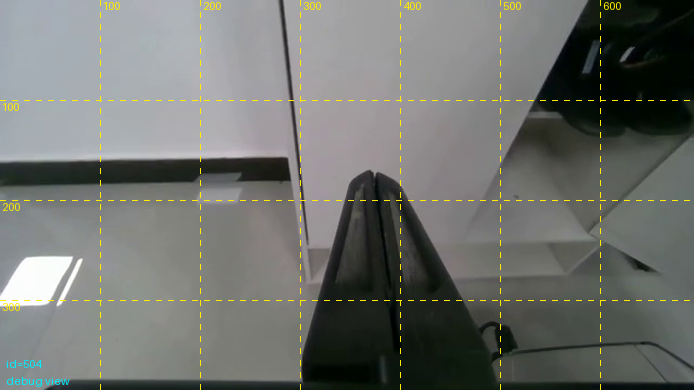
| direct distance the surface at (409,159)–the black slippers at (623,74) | 9.7 inches |
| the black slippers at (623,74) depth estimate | 14.3 inches |
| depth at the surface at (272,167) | 23.7 inches |
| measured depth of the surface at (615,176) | 17.0 inches |
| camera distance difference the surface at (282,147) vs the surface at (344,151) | 9.9 inches |
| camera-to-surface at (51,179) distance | 23.8 inches |
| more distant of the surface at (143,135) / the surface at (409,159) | the surface at (143,135) |
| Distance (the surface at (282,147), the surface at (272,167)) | 1.7 inches |
